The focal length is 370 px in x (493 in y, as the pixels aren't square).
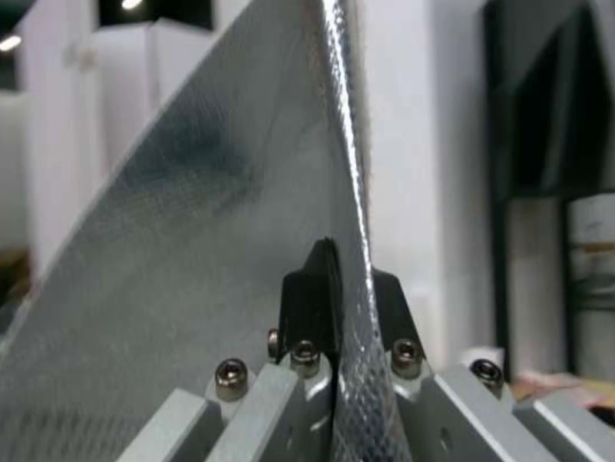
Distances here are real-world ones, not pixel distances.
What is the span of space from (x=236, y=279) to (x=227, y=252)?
0.01m

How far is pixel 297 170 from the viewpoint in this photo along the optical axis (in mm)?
159

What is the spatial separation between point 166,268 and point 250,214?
1.71 inches

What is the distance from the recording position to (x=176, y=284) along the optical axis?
17.2 centimetres

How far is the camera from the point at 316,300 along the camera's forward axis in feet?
0.35

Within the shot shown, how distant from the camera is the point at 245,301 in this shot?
175 mm

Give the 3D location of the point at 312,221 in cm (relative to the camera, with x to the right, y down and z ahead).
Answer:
(0.2, -0.3, 15.8)

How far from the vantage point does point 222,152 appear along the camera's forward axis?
0.539 ft

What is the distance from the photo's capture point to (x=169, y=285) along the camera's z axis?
172mm

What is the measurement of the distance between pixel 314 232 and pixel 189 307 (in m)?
0.07

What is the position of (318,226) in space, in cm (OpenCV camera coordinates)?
(0.4, -0.1, 15.7)

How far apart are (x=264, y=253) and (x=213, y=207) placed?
0.03 metres

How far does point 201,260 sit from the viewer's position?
174 mm

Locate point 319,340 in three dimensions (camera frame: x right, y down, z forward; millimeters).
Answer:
(3, 22, 98)

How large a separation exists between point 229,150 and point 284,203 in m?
0.03

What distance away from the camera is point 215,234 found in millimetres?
173

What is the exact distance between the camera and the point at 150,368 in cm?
17.0
